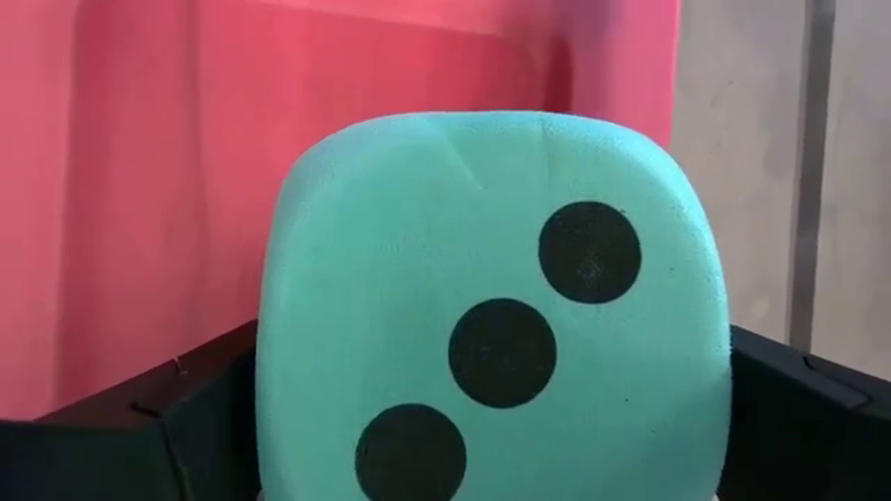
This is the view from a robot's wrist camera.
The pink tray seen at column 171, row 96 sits 156 mm from the camera.
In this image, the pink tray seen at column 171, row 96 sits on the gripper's left.
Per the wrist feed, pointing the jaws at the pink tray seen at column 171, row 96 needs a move up.
